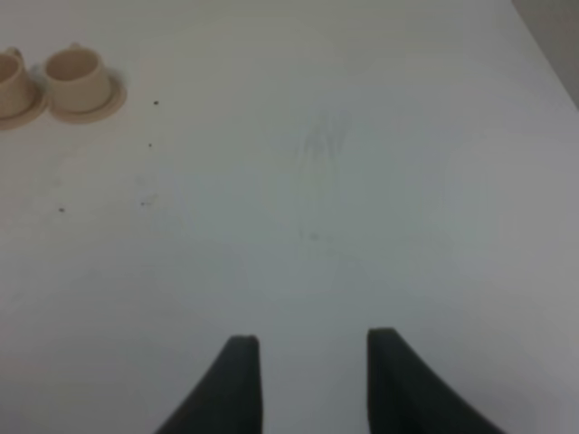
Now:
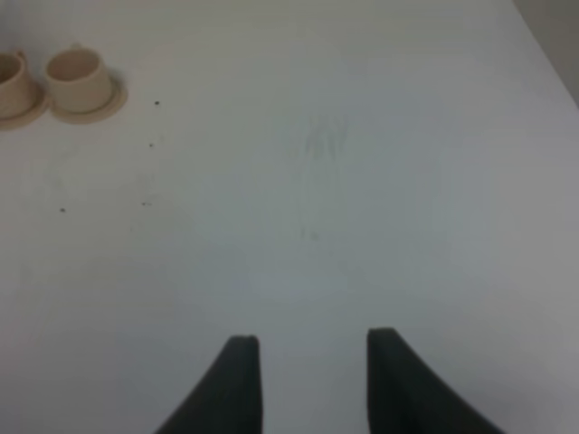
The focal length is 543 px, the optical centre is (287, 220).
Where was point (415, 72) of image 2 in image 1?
[414, 73]
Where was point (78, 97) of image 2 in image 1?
[76, 96]
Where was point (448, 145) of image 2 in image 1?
[446, 145]
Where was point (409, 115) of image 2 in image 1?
[408, 115]
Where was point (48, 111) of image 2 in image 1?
[47, 111]
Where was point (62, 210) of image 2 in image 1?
[61, 210]
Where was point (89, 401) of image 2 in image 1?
[88, 402]
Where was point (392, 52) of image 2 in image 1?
[390, 53]
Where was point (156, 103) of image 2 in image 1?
[155, 103]
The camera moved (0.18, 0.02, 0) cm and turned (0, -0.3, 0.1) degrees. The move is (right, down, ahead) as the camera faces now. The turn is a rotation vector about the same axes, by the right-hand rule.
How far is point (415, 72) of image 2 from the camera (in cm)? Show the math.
Match in image 1: (414, 73)
Lens distortion: small
Without the rotation = (414, 73) rotated by (0, 0.3, -0.1) degrees = (417, 73)
Disparity in x = 417 − 415 = 2 px, too small to triangulate
Estimated depth ≈ 55.3 cm
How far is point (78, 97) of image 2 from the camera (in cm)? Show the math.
Match in image 1: (76, 96)
Lens distortion: small
Without the rotation = (76, 96) rotated by (0, 0.3, -0.1) degrees = (79, 97)
Disparity in x = 79 − 78 = 1 px, too small to triangulate
Estimated depth ≈ 50.2 cm
